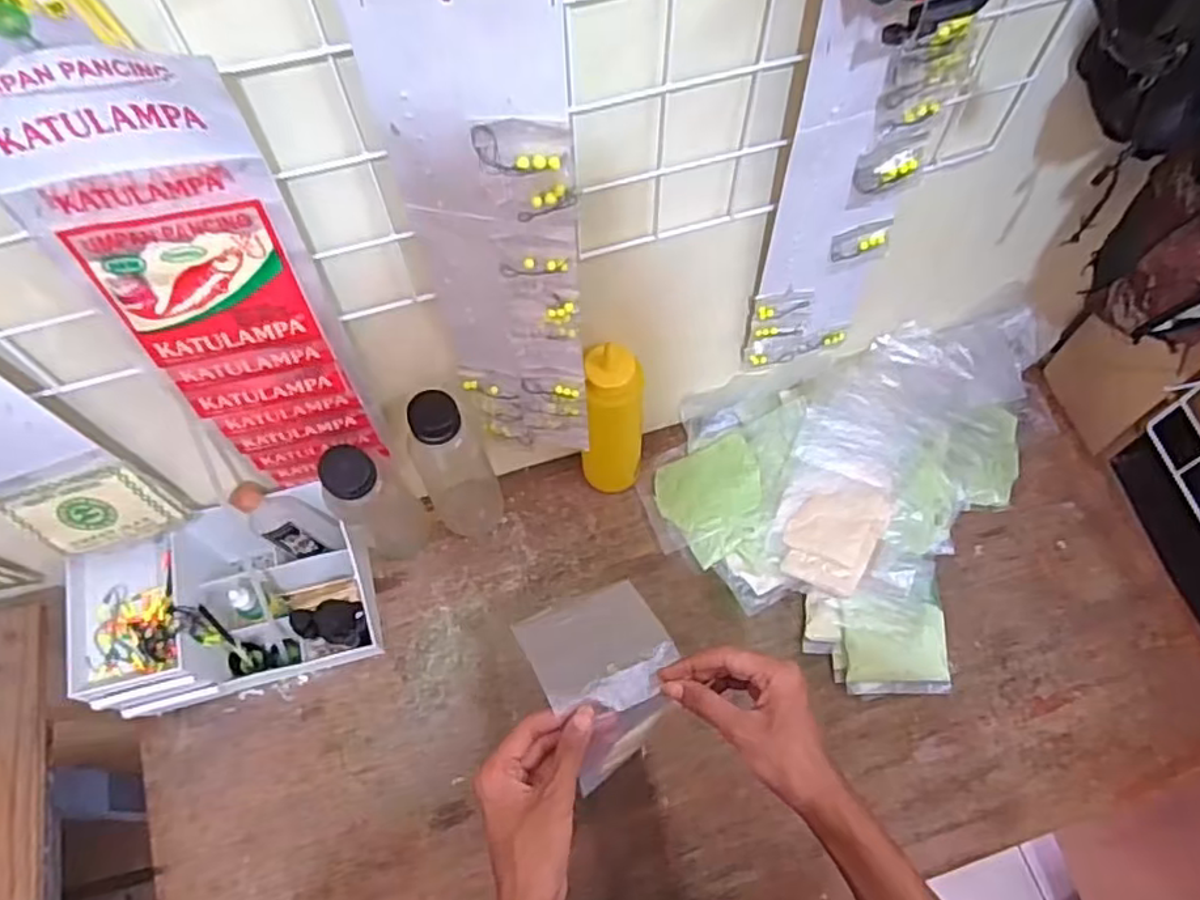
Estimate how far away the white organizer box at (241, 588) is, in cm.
68.7
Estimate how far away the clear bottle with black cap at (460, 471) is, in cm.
68.5
